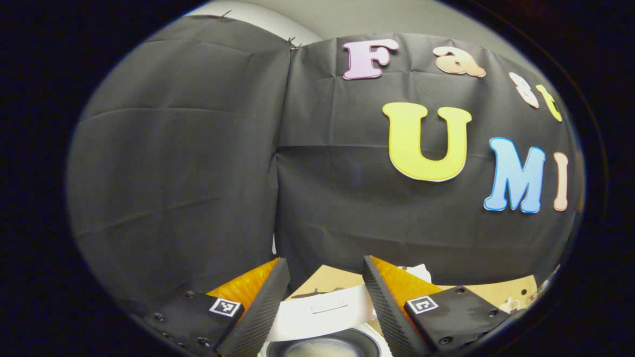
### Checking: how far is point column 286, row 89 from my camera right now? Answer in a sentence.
Relative to the camera, point column 286, row 89 sits at a depth of 854 millimeters.

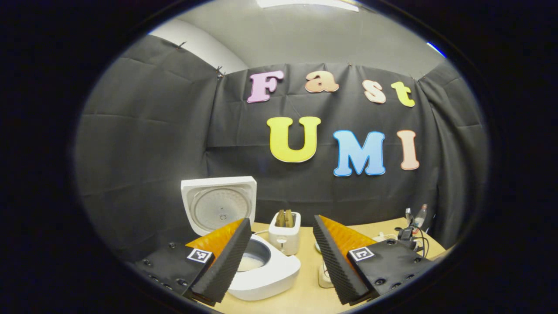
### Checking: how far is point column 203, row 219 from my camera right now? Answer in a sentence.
Relative to the camera, point column 203, row 219 sits at a depth of 380 millimeters.

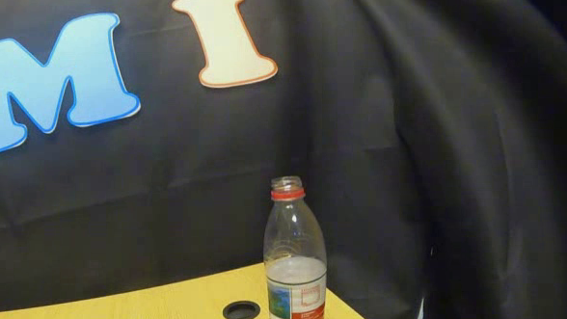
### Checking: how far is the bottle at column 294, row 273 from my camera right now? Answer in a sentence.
Relative to the camera, the bottle at column 294, row 273 sits at a depth of 277 millimeters.

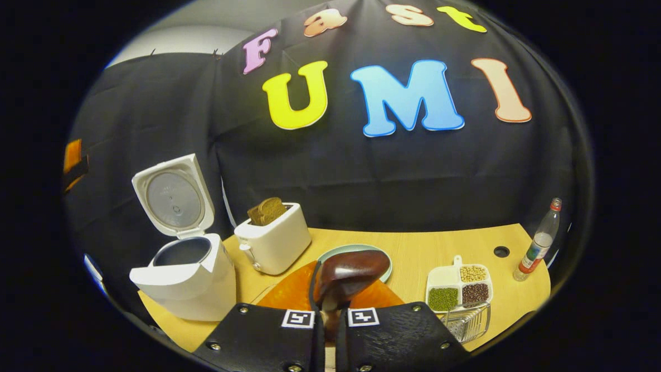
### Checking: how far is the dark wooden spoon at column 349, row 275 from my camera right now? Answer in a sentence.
Relative to the camera, the dark wooden spoon at column 349, row 275 sits at a depth of 70 millimeters.

